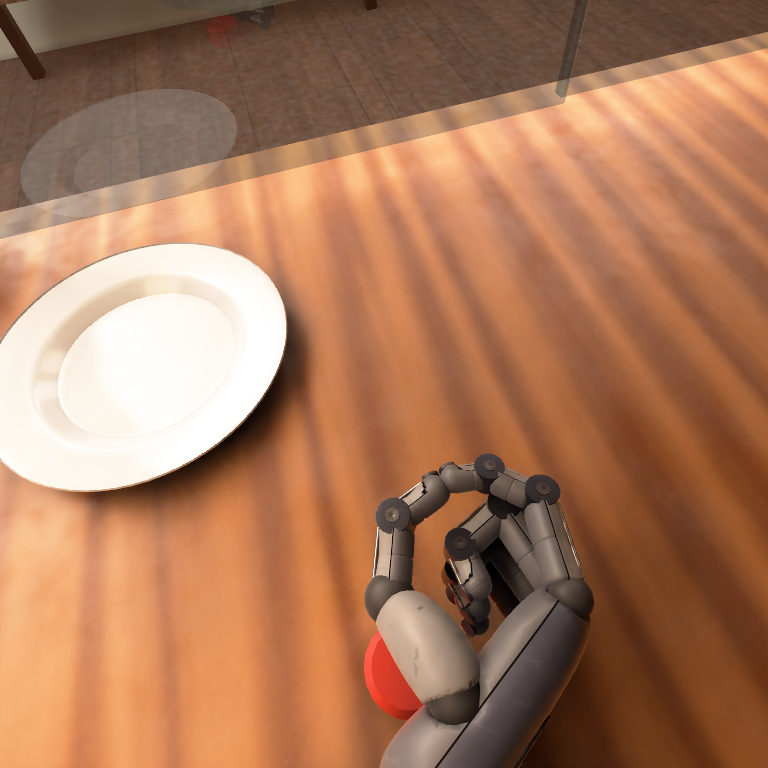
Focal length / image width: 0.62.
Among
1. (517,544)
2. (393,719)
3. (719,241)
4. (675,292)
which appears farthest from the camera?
(719,241)

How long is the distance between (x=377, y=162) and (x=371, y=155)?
0.55 inches

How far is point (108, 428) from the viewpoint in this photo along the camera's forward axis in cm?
34.0

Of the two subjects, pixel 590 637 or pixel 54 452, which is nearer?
pixel 590 637

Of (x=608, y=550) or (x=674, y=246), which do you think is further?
(x=674, y=246)

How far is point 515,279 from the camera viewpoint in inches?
15.60

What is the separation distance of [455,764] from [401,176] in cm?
45.5

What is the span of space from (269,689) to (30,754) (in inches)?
4.78

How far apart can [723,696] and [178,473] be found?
32.7 cm

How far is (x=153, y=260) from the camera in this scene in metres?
0.410

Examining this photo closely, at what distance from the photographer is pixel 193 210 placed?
1.546 feet

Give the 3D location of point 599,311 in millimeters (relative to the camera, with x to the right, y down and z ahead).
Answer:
(164, -55, 373)

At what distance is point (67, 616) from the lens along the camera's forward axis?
0.280 m

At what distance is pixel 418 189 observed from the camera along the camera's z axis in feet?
1.529

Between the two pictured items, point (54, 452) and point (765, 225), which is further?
point (765, 225)

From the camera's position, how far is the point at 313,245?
1.423 ft

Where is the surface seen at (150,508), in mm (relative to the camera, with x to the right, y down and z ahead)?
(-148, 79, 312)

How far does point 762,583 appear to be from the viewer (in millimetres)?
266

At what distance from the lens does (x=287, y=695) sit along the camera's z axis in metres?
0.252

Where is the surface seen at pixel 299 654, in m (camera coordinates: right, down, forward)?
(-0.045, 0.144, 0.262)

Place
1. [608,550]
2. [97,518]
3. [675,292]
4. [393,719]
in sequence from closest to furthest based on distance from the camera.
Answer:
[393,719]
[608,550]
[97,518]
[675,292]

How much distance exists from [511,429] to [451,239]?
18.8 cm

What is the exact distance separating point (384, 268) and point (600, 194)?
0.213 m
